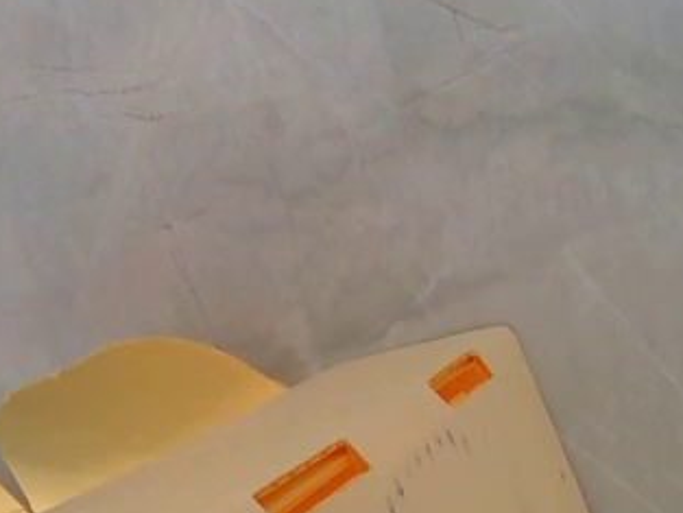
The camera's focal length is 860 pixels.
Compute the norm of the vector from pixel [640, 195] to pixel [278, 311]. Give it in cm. Roughly 7.3 centimeters in a straight line.
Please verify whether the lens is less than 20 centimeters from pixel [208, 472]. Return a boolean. True
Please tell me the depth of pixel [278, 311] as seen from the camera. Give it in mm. Depth: 182 millimeters.
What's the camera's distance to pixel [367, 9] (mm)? 163 millimeters.
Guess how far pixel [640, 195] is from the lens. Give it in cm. Approximately 14.7 centimeters.
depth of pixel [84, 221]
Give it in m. Approximately 0.203 meters.
